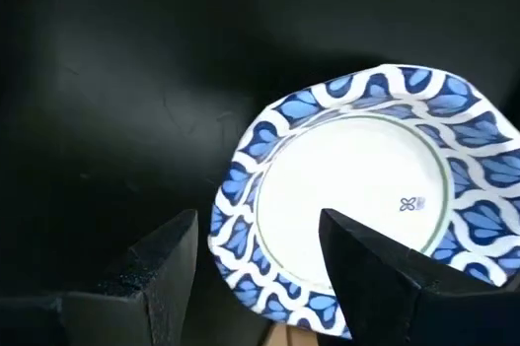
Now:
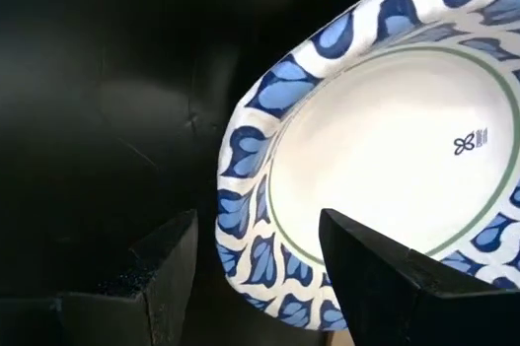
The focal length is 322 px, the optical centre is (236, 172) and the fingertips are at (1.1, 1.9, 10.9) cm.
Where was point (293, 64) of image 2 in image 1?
[309, 93]
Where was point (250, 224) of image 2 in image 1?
[241, 200]
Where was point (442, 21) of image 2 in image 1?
[404, 100]
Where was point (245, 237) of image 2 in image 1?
[235, 207]
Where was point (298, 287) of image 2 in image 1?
[258, 274]
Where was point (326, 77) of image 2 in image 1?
[326, 108]
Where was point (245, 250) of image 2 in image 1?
[231, 218]
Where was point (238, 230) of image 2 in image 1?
[233, 197]
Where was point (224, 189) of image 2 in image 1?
[236, 162]
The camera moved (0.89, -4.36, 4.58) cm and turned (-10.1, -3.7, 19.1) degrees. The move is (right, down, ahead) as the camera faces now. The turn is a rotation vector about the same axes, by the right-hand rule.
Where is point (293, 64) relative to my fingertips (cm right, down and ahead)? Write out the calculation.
Match in image 1: (309, 93)
Lens distortion: small
Corrected for the turn = (309, 93) rotated by (10.1, 3.7, -19.1) degrees = (294, 3)
Shift in y = 3 - 64 = -61 px
Pixels from centre = 3 - 172 = -169 px
Depth = (focal length × move down - pixels from centre × move ahead) / shift = (322 × (-4.36) - (-169) × 4.58) / (-61) = (-1403.92 - (-774.02)) / (-61) = -629.9 / (-61) = 10.3 cm
Right of the camera = (x - centre x) × depth / focal length = (293 - 236) × 10.3 / 322 = 1.8 cm
Down from the camera = (y - centre y) × depth / focal length = (64 - 172) × 10.3 / 322 = -3.5 cm
Offset = (right, down, depth) - fingertips = (1.8, -3.5, 10.3) - (1.1, 1.9, 10.9) = (0.7, -5.4, -0.6) cm
Between the fingers? no
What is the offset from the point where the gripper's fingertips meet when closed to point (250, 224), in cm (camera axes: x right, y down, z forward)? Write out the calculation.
Match in image 1: (241, 200)
Lens distortion: small
Corrected for the turn = (241, 200) rotated by (10.1, 3.7, -19.1) degrees = (261, 137)
Shift in y = 137 - 224 = -87 px
Pixels from centre = 137 - 172 = -35 px
Depth = (focal length × move down - pixels from centre × move ahead) / shift = (322 × (-4.36) - (-35) × 4.58) / (-87) = (-1403.92 - (-160.3)) / (-87) = -1243.62 / (-87) = 14.3 cm
Right of the camera = (x - centre x) × depth / focal length = (250 - 236) × 14.3 / 322 = 0.6 cm
Down from the camera = (y - centre y) × depth / focal length = (224 - 172) × 14.3 / 322 = 2.3 cm
Offset = (right, down, depth) - fingertips = (0.6, 2.3, 14.3) - (1.1, 1.9, 10.9) = (-0.5, 0.4, 3.4) cm
Between the fingers? no
